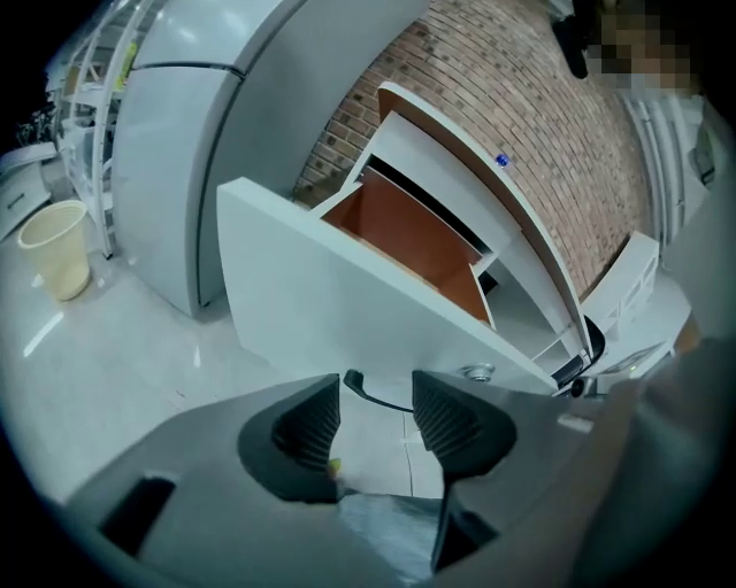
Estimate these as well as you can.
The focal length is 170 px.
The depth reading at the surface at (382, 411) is fifty-nine centimetres.
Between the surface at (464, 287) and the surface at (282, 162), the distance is sixty-six centimetres.
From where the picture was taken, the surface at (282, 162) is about forty-seven centimetres away.
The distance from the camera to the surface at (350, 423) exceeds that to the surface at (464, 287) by eighteen centimetres.
